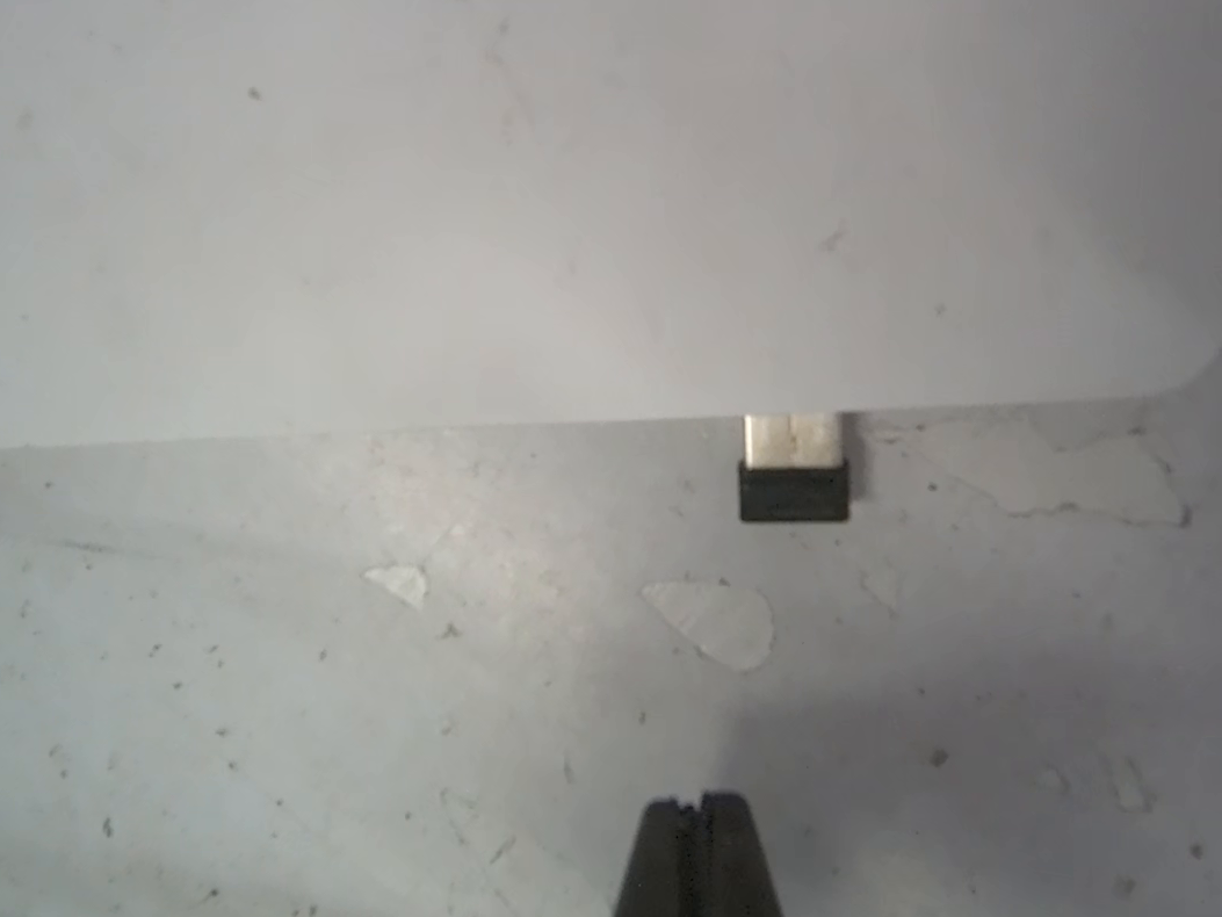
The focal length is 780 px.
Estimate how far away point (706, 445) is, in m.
0.106
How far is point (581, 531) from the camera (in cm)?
10.9
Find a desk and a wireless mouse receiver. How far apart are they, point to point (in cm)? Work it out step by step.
Desk: at (193, 742), depth ≈ 11.8 cm
Wireless mouse receiver: at (795, 469), depth ≈ 10.4 cm
Gap across the image ≈ 9.7 cm
Depth gap = 11.8 - 10.4 = 1.4 cm
Total distance = √(gap across the image² + depth gap²) = √(9.7² + 1.4²) = 9.8 cm
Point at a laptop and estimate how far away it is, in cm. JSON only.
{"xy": [431, 79], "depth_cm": 9.9}
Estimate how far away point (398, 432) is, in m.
0.109
